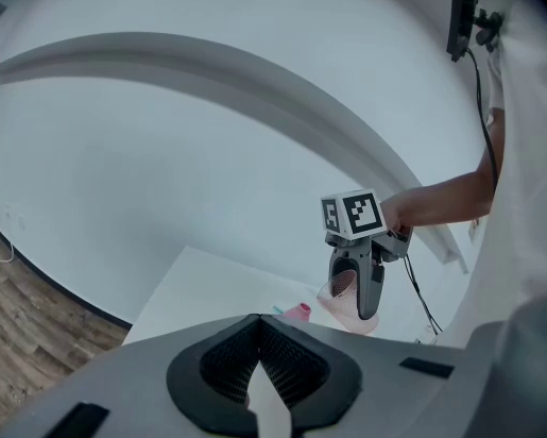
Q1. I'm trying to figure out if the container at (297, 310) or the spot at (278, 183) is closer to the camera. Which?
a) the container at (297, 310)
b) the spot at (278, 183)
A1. a

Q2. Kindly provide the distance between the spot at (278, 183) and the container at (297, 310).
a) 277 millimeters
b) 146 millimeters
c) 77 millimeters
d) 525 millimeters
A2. d

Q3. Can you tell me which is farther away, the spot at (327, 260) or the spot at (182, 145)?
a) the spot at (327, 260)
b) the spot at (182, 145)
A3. a

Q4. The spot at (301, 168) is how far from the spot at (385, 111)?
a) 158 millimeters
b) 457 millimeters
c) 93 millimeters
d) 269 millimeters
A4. b

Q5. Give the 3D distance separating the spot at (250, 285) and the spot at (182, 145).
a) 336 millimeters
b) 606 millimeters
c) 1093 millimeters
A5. b

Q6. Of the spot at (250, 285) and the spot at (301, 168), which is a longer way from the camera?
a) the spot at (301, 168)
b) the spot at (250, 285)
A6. a

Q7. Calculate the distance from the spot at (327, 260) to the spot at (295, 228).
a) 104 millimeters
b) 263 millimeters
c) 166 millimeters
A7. b

